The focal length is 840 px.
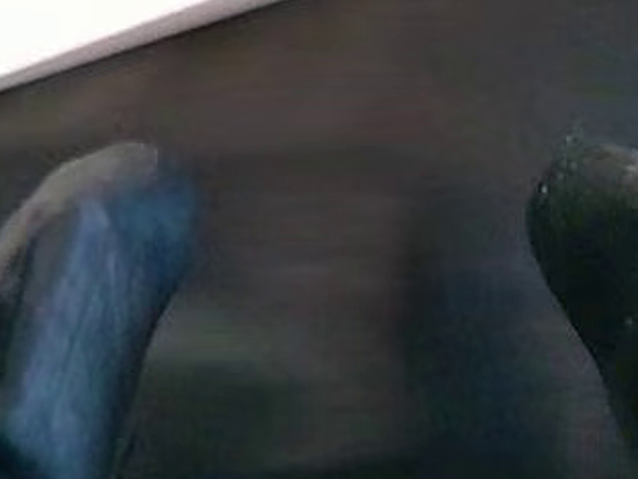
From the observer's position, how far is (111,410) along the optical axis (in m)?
0.073

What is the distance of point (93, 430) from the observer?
7.0 cm

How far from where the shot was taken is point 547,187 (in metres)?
0.089

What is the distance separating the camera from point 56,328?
6.6 centimetres

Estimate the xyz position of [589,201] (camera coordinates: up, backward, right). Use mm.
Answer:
(4, -81, 26)

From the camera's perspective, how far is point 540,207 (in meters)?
0.090

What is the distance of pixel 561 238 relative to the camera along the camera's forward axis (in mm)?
88

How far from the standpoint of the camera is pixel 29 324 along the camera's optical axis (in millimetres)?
65

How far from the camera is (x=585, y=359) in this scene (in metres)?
0.101

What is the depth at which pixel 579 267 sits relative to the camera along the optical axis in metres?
0.086
